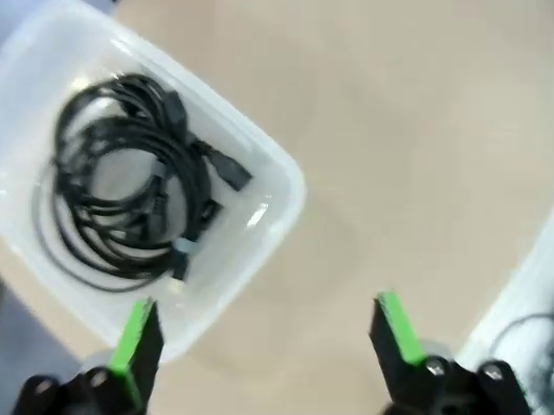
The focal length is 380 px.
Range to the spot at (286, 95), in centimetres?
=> 40.9 centimetres
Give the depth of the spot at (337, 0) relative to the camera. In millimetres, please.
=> 415 millimetres
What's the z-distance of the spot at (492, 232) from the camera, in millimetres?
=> 410 millimetres
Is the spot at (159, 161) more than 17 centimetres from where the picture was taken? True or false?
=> true
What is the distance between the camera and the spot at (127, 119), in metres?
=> 0.334 metres
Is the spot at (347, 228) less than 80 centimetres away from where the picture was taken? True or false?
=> true
